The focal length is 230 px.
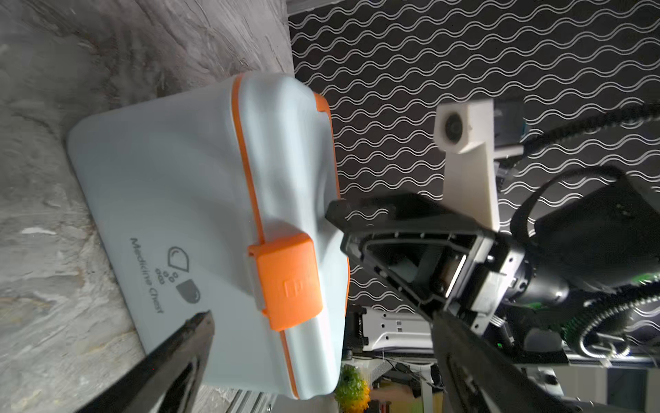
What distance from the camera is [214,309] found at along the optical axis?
0.528 feet

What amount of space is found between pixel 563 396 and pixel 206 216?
58.8 cm

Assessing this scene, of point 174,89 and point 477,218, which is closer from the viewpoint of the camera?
point 477,218

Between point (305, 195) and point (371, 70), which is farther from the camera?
point (371, 70)

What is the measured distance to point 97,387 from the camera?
0.501ft

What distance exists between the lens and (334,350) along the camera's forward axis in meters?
0.174

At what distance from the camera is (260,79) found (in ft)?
0.428

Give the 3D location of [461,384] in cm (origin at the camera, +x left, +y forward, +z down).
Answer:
(-4.8, 8.1, 6.2)

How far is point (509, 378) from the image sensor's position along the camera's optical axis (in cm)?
6.1

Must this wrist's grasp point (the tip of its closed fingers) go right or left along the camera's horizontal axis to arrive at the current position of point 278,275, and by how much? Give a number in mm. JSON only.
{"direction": "left", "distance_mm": 28}

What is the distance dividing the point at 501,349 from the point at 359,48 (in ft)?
2.352

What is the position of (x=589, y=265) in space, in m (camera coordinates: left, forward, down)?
(-0.177, 0.154, 0.044)

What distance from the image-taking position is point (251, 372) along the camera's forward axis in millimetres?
171

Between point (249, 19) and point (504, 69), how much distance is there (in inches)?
25.29

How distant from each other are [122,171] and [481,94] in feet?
2.529

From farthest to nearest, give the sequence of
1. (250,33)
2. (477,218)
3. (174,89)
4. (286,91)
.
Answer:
1. (250,33)
2. (174,89)
3. (477,218)
4. (286,91)

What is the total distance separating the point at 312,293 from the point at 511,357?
0.206m

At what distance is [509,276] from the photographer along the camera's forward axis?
14.9 cm

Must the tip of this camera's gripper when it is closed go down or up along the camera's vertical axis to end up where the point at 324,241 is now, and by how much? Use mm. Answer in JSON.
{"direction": "up", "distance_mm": 19}

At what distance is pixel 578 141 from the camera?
1.912 ft

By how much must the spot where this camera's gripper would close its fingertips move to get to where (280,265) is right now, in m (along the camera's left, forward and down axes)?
(0.026, 0.040, -0.012)

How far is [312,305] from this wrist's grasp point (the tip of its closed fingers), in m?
0.050

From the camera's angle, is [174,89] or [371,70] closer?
[174,89]

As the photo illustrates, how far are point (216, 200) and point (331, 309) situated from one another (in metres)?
0.111

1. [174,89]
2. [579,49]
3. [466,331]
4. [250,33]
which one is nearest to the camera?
[466,331]

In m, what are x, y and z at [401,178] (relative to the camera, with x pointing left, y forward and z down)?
(-0.228, 0.685, -0.049)

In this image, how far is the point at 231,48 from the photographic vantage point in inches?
13.55
